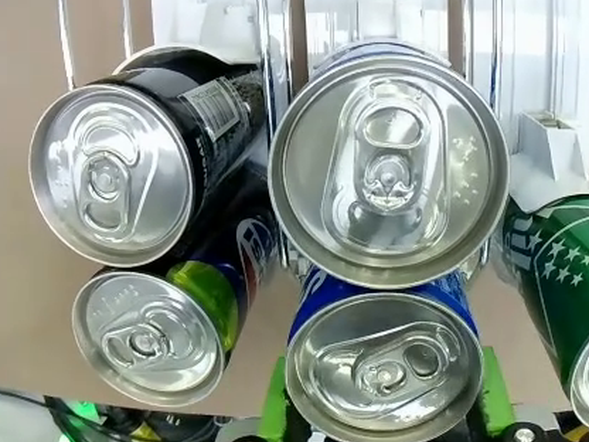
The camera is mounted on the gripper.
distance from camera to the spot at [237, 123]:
0.171 meters.
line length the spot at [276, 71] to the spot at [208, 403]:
0.219 meters.
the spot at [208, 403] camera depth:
0.327 meters.
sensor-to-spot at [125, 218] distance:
0.136 meters.
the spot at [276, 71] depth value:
0.230 meters.
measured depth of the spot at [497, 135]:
0.100 meters.
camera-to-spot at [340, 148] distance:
0.105 meters.
